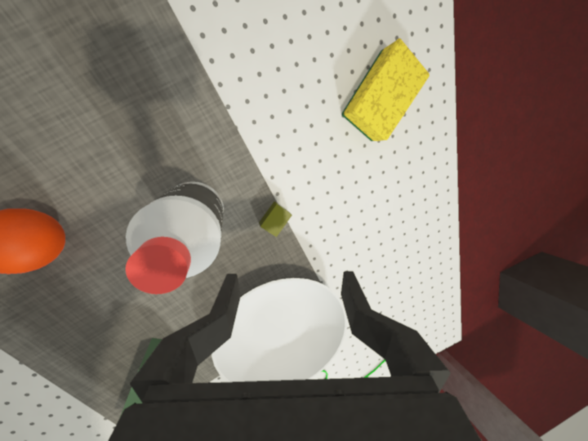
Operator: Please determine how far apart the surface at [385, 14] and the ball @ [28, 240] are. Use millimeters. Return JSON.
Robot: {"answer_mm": 411}
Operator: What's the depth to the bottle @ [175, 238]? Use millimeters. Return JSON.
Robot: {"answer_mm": 137}
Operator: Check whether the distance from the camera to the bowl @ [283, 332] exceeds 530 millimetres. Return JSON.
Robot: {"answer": false}
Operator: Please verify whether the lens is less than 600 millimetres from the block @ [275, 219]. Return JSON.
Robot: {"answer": true}
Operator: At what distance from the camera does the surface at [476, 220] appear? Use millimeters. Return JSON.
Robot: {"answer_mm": 1522}
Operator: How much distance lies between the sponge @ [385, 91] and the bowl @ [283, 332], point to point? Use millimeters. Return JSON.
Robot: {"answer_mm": 340}
